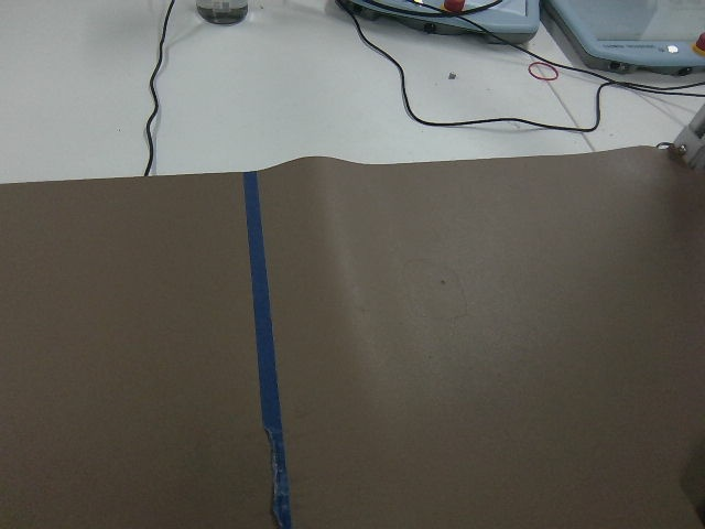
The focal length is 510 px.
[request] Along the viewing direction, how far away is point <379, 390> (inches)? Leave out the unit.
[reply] 11.6
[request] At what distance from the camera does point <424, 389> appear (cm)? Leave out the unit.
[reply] 29.7
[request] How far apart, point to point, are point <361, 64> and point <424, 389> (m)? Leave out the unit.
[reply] 0.508
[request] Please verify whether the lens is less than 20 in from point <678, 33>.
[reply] No.
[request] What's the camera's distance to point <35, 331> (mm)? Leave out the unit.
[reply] 295
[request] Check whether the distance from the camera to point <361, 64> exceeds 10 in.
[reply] Yes.
